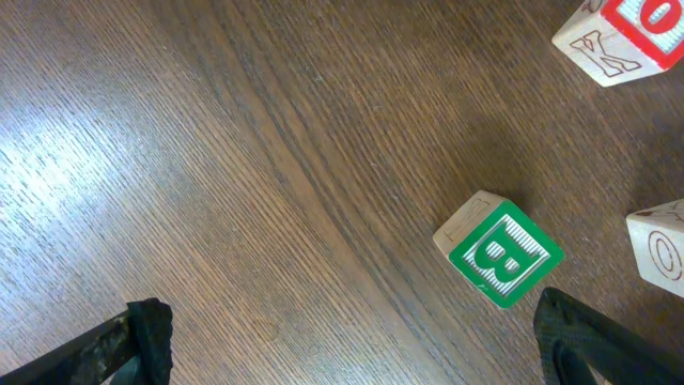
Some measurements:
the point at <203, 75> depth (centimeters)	18.3
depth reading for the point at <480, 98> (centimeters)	17.5
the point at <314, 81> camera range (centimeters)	18.0
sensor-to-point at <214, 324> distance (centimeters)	20.2
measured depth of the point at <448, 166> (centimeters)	18.1
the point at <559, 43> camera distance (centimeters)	17.4
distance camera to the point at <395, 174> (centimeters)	18.3
